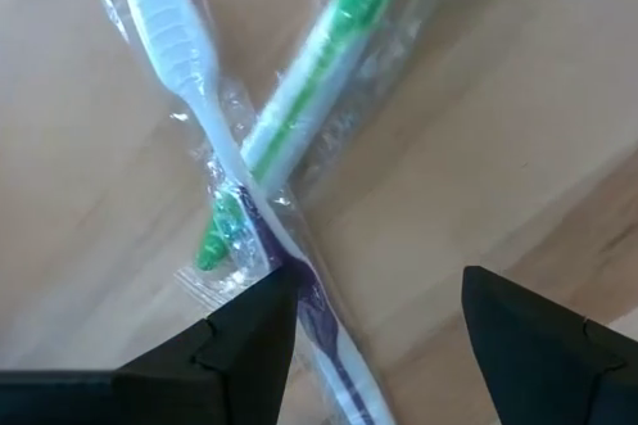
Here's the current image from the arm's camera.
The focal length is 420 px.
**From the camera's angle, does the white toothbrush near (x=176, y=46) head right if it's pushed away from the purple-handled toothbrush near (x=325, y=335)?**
no

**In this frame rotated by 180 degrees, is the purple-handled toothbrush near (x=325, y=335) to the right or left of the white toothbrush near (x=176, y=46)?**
left

